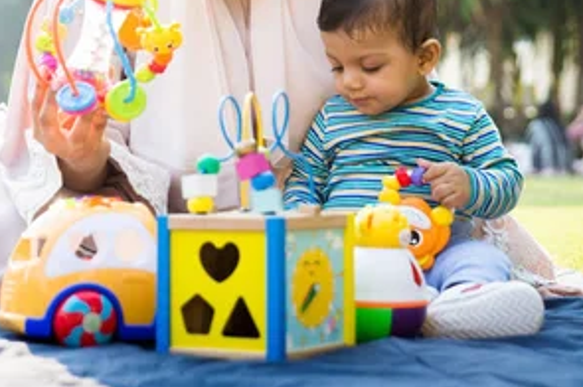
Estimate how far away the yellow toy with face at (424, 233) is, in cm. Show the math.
Edge pixels: (411, 196), (428, 271)
True size ~ 18.0 cm
Size in the image = sqrt((428 - 411)**2 + (271 - 196)**2) = 77 px
Focal length ~ 1350 px
Depth = focal length * true size / size in the image = 1350 * 18.0 / 77 = 315.6 cm
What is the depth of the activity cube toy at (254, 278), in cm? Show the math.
Edge pixels: (156, 286), (354, 286)
True size ~ 37.1 cm
Size in the image = 354 - 156 = 198 px
Depth = focal length * true size / size in the image = 1350 * 37.1 / 198 = 253.0 cm
